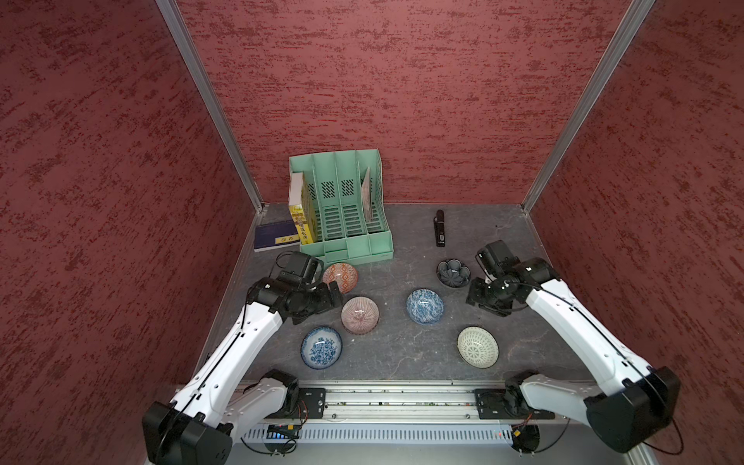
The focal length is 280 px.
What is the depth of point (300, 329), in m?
0.89
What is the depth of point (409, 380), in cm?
80.3
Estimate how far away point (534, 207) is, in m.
1.23
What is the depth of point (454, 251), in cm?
108.2
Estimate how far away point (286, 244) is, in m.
1.07
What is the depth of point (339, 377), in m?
0.80
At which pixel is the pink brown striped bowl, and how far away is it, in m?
(360, 314), 0.889 m
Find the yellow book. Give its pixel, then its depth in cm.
(297, 212), 86.8 cm
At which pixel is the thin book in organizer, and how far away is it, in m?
(366, 199), 1.071 m
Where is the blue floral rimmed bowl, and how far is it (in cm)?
(321, 346), 84.0 cm
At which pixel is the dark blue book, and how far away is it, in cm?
(282, 234), 109.8 cm
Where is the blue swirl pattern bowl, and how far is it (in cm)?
(424, 306), 92.4 cm
